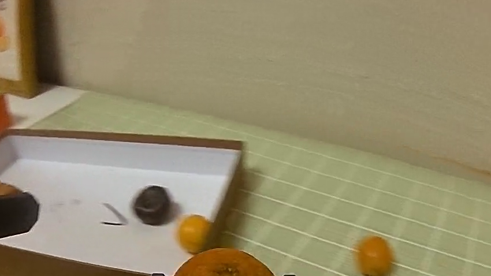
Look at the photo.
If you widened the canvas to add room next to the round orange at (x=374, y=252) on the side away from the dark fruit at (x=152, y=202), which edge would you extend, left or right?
Right.
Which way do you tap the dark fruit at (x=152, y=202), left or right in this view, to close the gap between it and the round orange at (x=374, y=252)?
Right.
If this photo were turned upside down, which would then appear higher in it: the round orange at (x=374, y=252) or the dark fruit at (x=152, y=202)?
The round orange.
